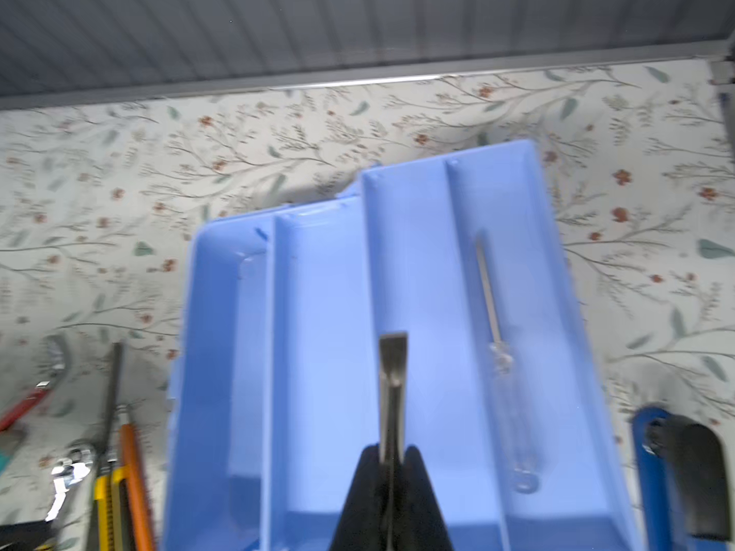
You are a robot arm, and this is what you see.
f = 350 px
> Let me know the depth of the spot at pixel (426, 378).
about 21.8 cm
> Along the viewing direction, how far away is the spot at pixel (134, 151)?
about 50.2 cm
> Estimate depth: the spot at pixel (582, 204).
about 33.2 cm
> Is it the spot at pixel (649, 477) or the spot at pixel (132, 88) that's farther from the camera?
the spot at pixel (132, 88)
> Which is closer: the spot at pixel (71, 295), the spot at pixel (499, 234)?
the spot at pixel (499, 234)
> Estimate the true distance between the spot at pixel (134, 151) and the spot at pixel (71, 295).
about 19.4 cm
